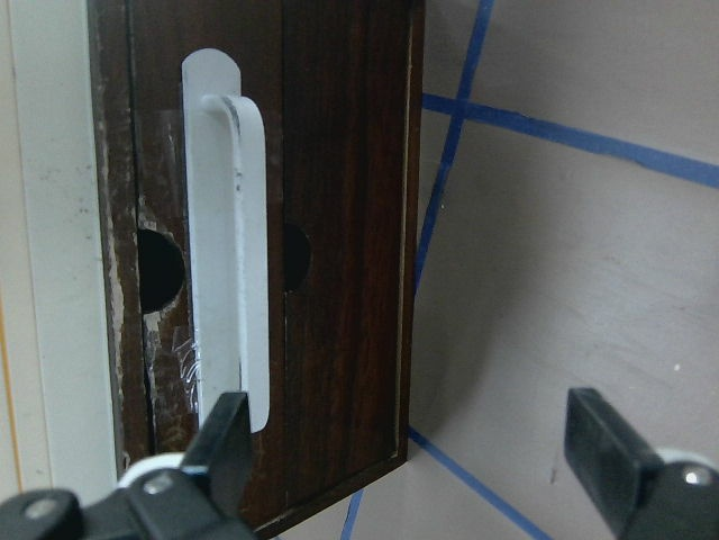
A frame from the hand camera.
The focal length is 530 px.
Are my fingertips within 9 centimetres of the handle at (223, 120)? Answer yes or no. no
